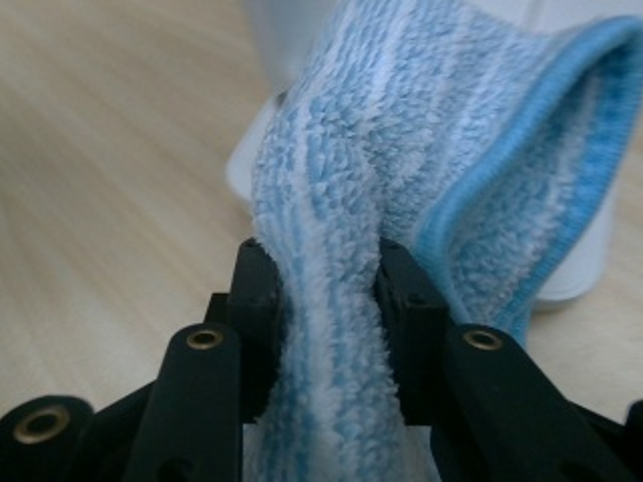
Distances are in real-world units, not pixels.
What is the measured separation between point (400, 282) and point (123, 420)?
0.163 ft

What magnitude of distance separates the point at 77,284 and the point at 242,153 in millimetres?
83

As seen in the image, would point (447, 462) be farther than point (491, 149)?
No

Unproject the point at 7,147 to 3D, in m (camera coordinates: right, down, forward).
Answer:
(-0.155, -0.046, 0.201)

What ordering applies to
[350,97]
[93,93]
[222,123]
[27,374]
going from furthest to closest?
[93,93], [222,123], [27,374], [350,97]

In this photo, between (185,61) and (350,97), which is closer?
(350,97)

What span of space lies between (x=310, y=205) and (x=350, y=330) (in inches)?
0.97

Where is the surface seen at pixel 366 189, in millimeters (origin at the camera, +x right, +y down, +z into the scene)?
(9, -10, 89)

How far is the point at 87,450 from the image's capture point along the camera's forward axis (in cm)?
5.1

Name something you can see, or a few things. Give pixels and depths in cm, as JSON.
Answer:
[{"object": "blue cloth", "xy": [416, 181], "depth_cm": 9.6}]

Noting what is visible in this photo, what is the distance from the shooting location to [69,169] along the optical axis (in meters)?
0.189

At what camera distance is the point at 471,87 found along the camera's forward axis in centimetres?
9.6

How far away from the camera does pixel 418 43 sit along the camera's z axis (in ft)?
0.310

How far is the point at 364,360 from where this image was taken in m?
0.072

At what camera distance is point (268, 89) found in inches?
7.84

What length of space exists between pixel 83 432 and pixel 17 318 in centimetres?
13.4

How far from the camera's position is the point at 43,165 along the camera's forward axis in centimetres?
19.2

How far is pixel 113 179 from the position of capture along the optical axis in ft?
0.599
